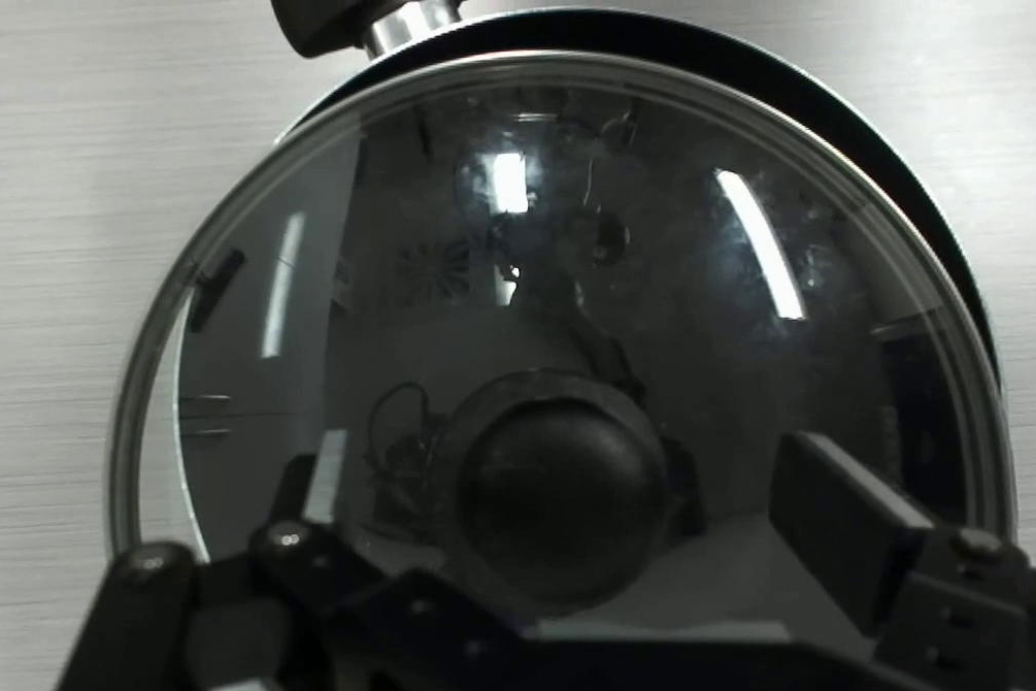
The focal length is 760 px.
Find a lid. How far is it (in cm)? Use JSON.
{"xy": [540, 403], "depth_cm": 17.6}
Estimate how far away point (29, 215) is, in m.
0.346
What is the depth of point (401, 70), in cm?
24.1
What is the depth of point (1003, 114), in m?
0.344
